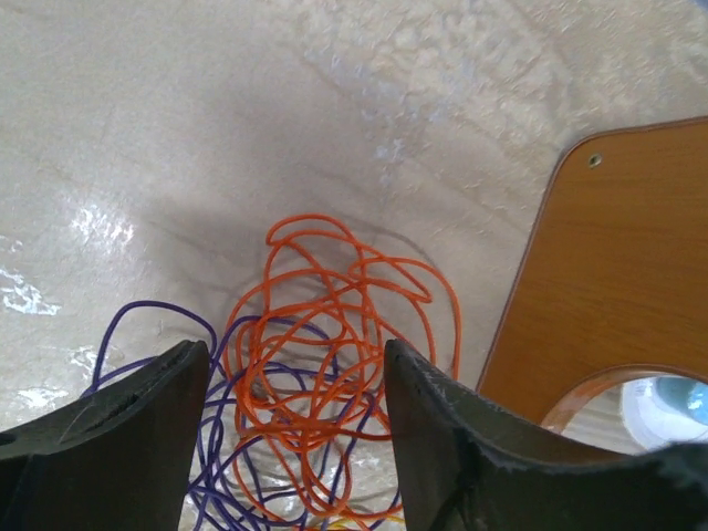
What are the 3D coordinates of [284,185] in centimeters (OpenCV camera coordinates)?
(-2.7, -3.1, 18.1)

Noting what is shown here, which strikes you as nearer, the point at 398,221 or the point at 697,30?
the point at 398,221

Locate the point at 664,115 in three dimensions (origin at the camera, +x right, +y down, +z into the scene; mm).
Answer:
(139, -67, 224)

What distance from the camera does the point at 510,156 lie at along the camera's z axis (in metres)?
0.205

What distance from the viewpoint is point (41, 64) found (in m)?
0.152

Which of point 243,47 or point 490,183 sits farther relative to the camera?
point 490,183

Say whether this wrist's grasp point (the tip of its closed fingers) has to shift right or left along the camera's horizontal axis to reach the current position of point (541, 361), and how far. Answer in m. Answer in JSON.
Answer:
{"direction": "right", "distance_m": 0.090}

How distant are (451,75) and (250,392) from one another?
15.0cm

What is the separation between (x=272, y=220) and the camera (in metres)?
0.182

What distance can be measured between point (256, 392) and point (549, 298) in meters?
0.122

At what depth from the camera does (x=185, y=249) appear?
0.174 metres

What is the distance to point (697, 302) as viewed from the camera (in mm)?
139

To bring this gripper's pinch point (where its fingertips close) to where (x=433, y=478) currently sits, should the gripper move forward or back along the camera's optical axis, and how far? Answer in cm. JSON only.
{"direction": "back", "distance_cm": 6.0}

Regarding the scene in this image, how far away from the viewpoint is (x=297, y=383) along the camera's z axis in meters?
0.193

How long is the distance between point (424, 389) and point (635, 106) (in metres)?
0.187

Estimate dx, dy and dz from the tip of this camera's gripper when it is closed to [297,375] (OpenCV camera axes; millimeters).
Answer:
(-5, 18, 45)

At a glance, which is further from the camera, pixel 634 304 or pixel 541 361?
pixel 541 361

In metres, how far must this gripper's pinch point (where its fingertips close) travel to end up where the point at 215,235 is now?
0.059

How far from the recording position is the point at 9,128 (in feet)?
0.499

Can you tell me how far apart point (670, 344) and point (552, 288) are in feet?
0.174

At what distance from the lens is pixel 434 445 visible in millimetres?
86

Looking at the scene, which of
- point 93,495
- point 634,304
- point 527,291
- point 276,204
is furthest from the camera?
point 527,291

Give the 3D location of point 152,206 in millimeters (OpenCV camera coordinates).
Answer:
(-74, -22, 169)

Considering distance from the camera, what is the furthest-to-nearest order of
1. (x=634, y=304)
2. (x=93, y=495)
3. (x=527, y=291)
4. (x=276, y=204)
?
(x=527, y=291) → (x=276, y=204) → (x=634, y=304) → (x=93, y=495)

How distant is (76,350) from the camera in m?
0.168

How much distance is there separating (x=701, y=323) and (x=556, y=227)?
0.235ft

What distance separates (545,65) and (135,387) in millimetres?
198
